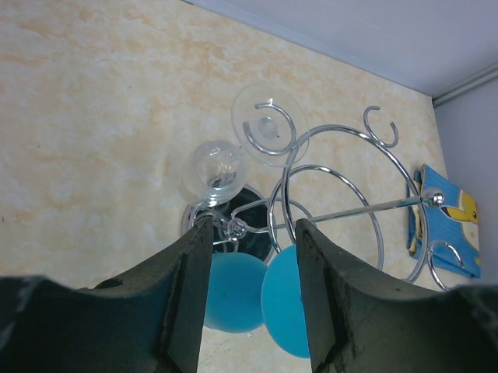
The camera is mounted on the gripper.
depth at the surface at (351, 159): 62 cm
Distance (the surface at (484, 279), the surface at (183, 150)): 78 cm
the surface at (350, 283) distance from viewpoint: 7 cm
